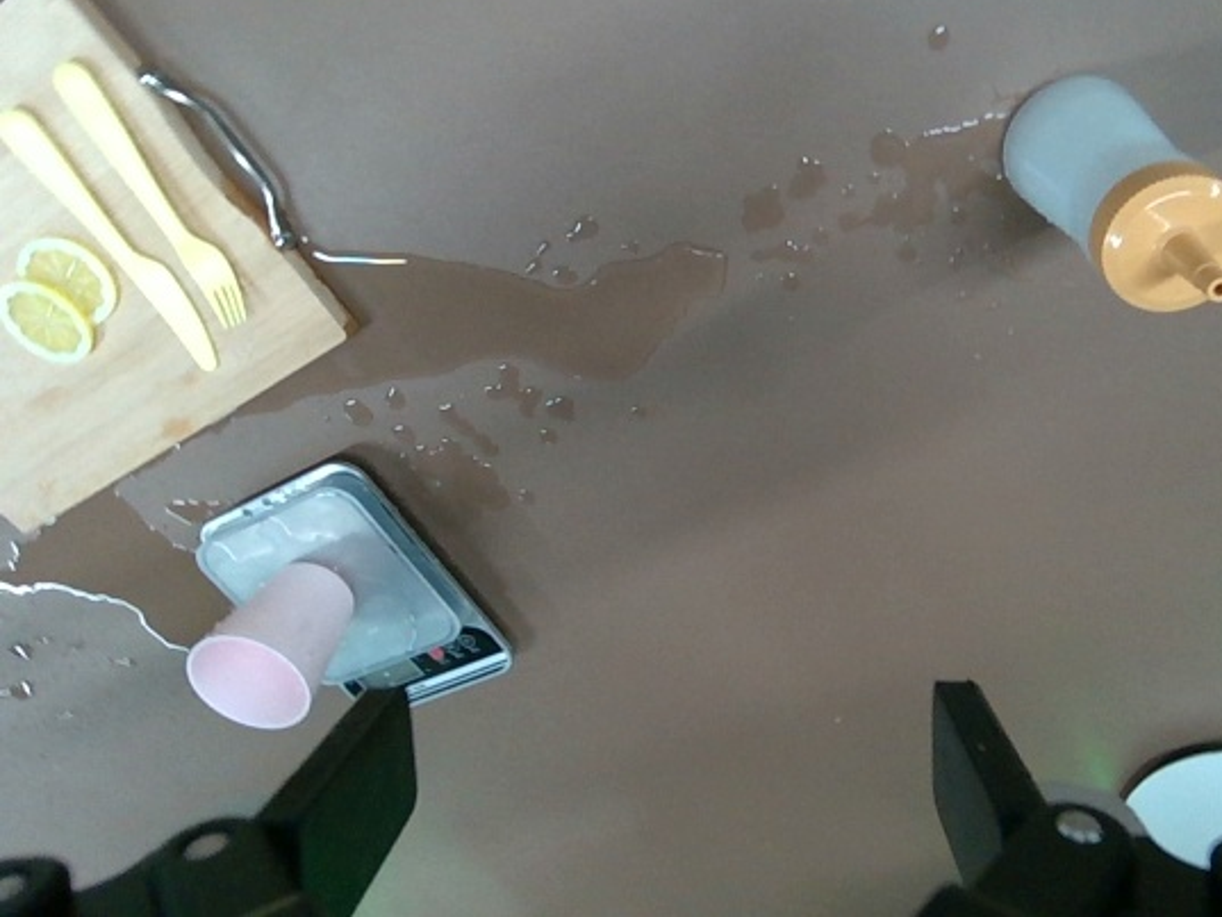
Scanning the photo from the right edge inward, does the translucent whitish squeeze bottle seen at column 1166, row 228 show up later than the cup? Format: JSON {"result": "no"}
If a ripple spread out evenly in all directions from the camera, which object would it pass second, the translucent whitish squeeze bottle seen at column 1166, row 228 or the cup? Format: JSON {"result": "the cup"}
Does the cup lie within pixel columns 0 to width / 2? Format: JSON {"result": "yes"}
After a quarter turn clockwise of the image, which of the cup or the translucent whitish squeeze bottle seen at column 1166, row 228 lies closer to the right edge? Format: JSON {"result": "the translucent whitish squeeze bottle"}
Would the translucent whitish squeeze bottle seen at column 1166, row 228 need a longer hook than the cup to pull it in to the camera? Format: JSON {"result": "no"}
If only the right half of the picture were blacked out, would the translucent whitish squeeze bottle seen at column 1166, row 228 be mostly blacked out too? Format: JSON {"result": "yes"}
